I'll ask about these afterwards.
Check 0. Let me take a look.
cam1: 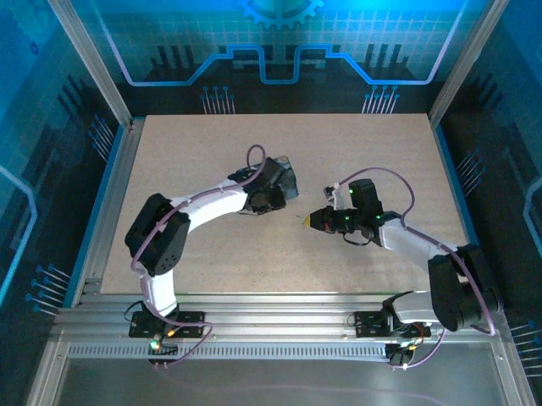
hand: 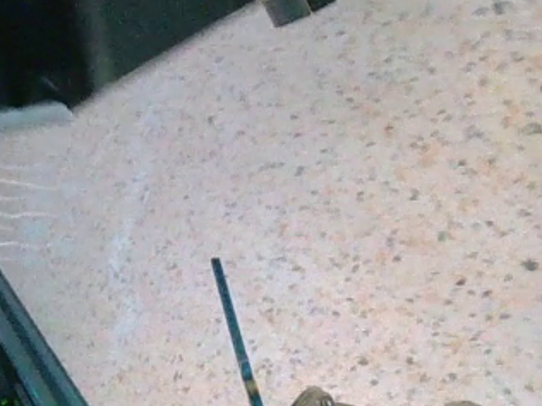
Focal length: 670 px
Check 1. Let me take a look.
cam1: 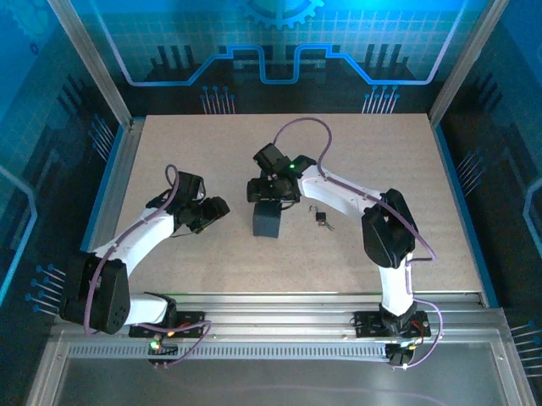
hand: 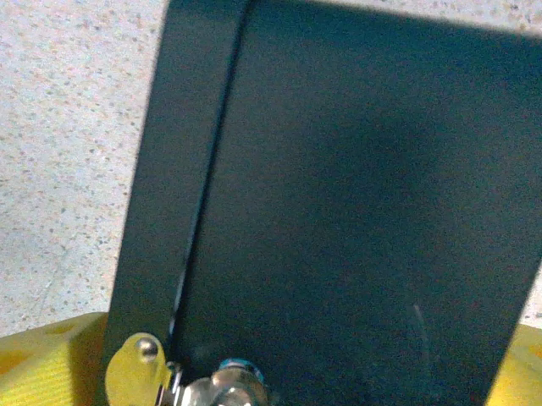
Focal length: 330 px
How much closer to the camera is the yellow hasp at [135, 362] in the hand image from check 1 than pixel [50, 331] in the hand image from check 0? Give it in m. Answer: 0.403 m.
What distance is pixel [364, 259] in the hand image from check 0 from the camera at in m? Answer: 0.229 m.
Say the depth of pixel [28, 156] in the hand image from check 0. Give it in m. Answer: 0.539 m.
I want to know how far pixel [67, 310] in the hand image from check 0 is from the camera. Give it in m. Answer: 0.445 m.
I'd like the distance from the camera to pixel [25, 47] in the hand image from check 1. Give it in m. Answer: 0.228 m.
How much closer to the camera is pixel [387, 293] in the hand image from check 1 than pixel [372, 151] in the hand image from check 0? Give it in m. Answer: 0.173 m.
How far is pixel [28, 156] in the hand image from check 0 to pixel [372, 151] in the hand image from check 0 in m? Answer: 0.386 m.
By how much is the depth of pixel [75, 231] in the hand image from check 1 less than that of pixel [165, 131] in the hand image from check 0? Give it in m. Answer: 0.121 m.
